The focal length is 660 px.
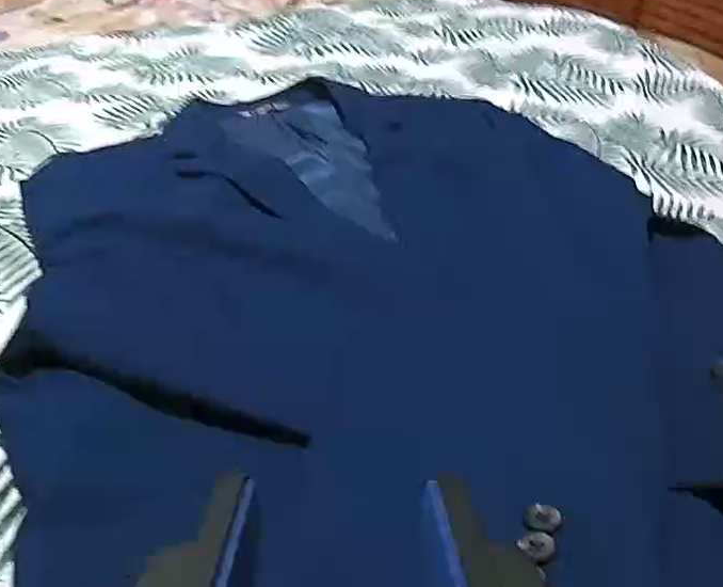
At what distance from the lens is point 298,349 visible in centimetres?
30.8

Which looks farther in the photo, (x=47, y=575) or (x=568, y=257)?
(x=568, y=257)

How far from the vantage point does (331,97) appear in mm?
586

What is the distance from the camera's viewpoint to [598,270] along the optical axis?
15.27 inches

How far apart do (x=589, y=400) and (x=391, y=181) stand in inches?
10.04

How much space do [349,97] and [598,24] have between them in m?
0.48

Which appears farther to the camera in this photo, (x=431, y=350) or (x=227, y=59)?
(x=227, y=59)

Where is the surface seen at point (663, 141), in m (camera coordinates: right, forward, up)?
(0.316, 0.621, 0.161)

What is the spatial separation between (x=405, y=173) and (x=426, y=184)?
2.1cm

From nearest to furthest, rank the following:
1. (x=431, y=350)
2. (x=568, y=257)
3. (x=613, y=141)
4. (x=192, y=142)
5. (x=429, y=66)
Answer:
1. (x=431, y=350)
2. (x=568, y=257)
3. (x=192, y=142)
4. (x=613, y=141)
5. (x=429, y=66)

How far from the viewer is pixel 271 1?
3.795ft

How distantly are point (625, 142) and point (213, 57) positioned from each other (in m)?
0.52

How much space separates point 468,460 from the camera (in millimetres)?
252

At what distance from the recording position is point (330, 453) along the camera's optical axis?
0.837 ft

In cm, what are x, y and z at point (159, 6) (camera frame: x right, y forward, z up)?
(-38.9, 114.7, 56.2)

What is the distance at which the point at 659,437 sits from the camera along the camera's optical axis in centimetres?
25.9

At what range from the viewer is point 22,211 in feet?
1.34

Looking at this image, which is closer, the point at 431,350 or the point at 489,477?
the point at 489,477

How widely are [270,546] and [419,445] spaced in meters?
0.08

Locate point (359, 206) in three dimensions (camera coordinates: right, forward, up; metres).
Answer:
(-0.001, 0.454, 0.061)

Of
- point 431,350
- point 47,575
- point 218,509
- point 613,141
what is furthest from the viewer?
point 613,141

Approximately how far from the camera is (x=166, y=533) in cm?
21.4

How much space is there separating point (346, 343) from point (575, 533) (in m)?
0.14
